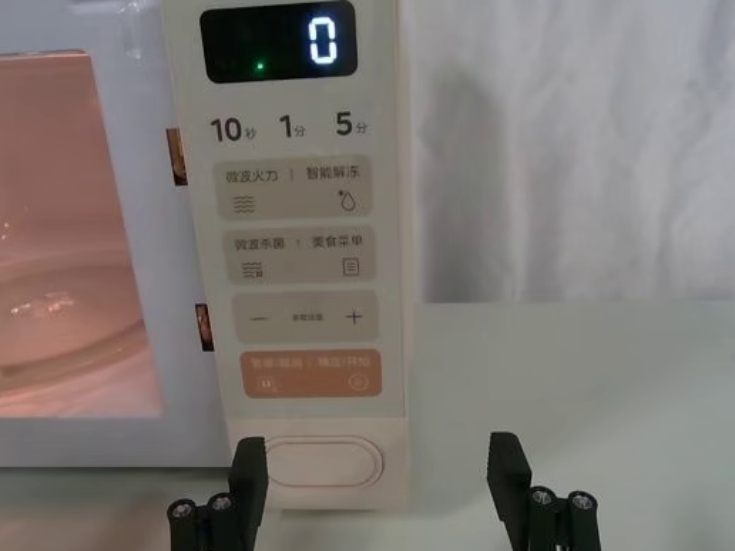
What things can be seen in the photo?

A microwave, two gripper fingers, a pale surface and a white backdrop

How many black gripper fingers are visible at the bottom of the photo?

Two

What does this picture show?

A gripper's two black fingers are in front of a light-coloured microwave with a control panel, on a pale surface with a white cloth-like backdrop behind.

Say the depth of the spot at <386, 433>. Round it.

25 centimeters.

